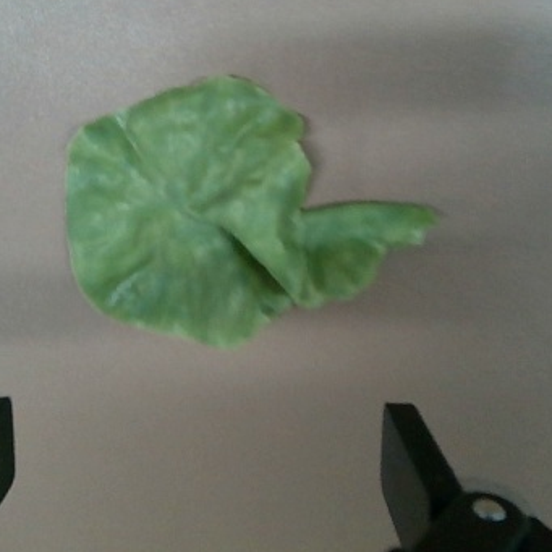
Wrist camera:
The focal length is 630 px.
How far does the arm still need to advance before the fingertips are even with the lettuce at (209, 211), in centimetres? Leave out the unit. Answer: 9.1
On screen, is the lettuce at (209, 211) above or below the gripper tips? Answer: above
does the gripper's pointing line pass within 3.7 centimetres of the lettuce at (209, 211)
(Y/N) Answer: N
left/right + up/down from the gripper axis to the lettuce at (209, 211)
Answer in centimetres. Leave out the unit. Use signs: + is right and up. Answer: [-0.1, 4.9]
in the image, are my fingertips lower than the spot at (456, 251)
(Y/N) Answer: Y
